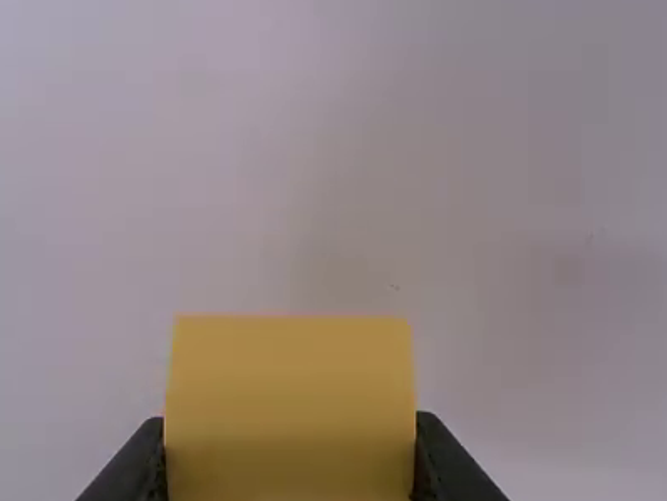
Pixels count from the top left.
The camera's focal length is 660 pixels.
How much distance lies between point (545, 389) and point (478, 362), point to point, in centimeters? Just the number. 1.5
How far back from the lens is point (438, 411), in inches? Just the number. 6.0
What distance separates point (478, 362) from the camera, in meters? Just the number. 0.146
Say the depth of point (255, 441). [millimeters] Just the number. 83
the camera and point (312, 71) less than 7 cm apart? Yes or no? No
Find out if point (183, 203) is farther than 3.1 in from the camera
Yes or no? Yes
